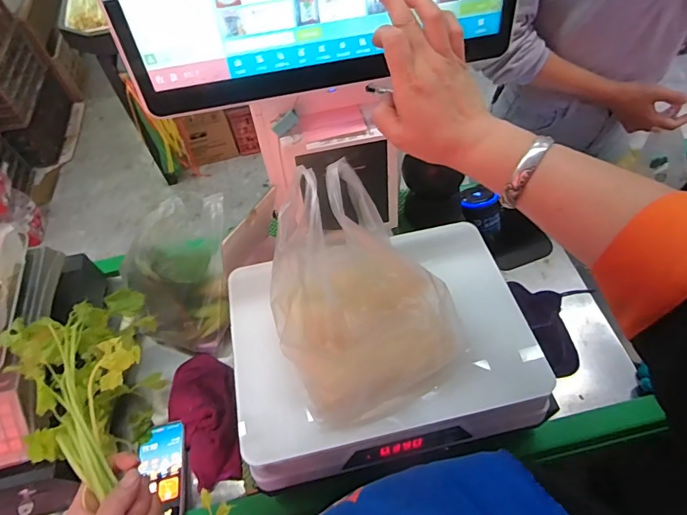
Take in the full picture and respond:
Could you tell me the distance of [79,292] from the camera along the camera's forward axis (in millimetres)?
778

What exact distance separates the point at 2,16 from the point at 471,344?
2682mm

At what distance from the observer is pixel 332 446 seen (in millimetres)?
489

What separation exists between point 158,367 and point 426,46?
717 mm

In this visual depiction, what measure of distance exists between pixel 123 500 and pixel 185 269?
0.416m

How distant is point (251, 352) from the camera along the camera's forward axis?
53.2cm

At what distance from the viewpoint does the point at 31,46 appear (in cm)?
221.7

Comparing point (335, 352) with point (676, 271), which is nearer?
point (676, 271)

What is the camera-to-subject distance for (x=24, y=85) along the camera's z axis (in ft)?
7.259

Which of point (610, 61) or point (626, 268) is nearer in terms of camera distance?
point (626, 268)

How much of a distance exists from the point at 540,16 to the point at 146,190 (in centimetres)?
199.4

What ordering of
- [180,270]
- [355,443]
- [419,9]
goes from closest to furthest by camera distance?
[419,9]
[355,443]
[180,270]

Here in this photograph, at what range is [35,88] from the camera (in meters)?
2.268

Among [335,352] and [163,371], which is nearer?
[335,352]

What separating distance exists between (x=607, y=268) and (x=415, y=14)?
0.254 m

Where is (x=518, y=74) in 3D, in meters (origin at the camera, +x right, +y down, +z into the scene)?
(0.307, -0.321, 0.765)

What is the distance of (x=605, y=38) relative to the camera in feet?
2.443

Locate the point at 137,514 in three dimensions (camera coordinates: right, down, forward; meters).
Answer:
(-0.172, 0.215, 0.364)

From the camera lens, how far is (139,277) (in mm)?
710

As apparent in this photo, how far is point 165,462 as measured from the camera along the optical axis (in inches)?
26.60

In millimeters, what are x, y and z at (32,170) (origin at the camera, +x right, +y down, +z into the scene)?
(-1631, -458, 2286)

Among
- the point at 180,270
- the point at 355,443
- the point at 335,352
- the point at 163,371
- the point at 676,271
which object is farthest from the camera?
the point at 163,371

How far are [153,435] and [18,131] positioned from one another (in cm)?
222.6
